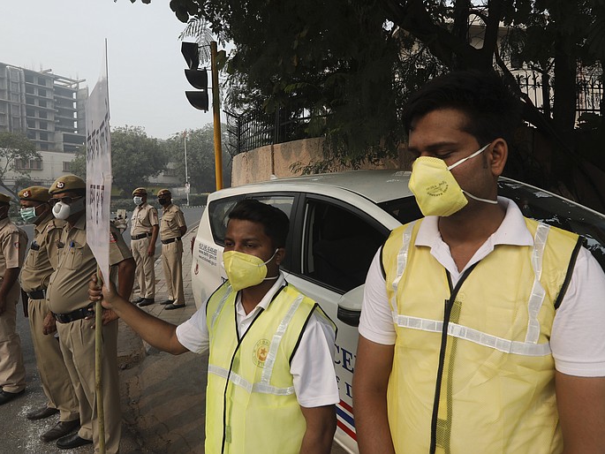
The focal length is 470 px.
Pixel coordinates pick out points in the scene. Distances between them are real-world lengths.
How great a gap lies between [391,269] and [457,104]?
0.44 meters

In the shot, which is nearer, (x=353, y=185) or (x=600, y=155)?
(x=353, y=185)

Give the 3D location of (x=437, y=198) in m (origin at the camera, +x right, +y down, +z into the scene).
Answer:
(0.33, -0.07, 1.15)

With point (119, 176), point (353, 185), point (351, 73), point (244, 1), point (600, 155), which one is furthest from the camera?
point (119, 176)

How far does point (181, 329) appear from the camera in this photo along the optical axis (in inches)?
73.4

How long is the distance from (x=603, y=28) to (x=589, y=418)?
8.15 ft

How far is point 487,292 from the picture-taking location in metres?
1.07

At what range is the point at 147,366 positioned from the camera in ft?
15.7

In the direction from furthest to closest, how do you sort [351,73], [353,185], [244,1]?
[351,73], [244,1], [353,185]

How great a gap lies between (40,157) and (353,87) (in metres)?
59.3

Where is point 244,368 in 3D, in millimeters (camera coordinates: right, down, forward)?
(-189, 458, 1528)

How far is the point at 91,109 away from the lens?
2056mm

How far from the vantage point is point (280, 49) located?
3865 mm

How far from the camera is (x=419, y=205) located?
3.85ft

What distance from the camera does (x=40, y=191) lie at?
4.30m

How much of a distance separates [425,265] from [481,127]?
1.18 feet

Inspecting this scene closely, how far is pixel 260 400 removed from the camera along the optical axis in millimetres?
1501

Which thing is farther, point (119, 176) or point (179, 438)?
point (119, 176)

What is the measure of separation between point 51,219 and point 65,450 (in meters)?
1.75

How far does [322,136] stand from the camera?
6763 millimetres

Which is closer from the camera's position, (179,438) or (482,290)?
(482,290)

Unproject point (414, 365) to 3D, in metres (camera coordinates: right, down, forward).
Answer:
(0.27, 0.34, 1.15)

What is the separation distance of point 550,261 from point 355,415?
0.64 meters
